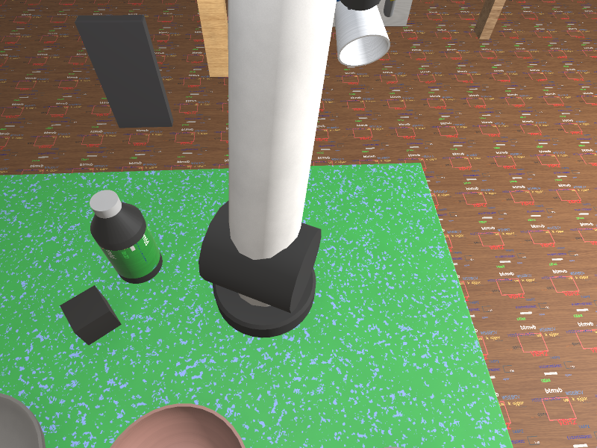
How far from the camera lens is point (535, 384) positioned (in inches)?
46.64

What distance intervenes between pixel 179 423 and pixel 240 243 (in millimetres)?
206

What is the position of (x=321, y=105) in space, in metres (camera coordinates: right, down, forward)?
(0.103, -0.535, 1.867)

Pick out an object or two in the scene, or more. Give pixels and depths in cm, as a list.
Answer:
- cube (90, 315): 48.1 cm
- bottle (124, 237): 47.5 cm

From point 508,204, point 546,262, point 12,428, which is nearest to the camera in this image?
point 12,428

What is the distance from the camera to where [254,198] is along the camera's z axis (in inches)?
14.66

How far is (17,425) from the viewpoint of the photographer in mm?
435

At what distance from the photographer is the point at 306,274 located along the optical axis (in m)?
0.475

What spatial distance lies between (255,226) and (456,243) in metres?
1.221

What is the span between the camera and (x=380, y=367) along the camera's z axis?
49.9 cm

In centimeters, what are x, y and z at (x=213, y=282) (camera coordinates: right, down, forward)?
(-9.7, 6.7, 47.0)

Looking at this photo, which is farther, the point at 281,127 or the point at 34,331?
the point at 34,331

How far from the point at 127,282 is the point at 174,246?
0.258 ft

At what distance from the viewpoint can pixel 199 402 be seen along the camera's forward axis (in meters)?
0.470

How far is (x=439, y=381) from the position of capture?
49.2 cm

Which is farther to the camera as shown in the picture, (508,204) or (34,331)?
(508,204)

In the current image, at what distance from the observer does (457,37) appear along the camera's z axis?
7.299ft

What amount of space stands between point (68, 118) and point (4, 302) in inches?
58.48
